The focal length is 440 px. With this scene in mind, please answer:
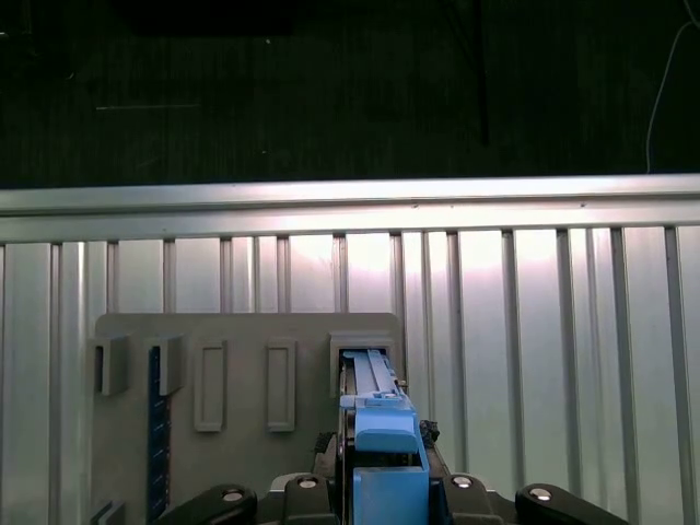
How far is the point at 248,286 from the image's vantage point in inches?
11.81

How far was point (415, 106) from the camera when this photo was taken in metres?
1.104

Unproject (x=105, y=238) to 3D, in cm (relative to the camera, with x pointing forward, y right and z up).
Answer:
(29.8, -16.8, 2.0)

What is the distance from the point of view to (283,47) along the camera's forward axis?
3.630 feet

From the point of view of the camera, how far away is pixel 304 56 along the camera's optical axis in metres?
1.106

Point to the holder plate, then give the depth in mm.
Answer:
(241, 329), 289 mm

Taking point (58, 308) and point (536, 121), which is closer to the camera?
point (58, 308)

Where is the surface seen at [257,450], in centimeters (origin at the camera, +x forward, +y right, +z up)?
(28.5, -6.0, -12.0)

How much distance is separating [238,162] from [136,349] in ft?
2.868

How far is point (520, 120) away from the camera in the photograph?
1.113 metres

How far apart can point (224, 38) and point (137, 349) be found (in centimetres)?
105.5

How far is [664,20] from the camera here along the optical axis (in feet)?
3.786

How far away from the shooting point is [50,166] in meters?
1.080

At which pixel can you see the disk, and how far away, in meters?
[384, 438], 0.120 meters

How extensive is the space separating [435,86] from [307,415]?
1.028m

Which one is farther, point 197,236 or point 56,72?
point 56,72

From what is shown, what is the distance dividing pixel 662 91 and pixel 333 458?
4.641 ft

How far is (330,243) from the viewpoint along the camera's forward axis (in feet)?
0.996
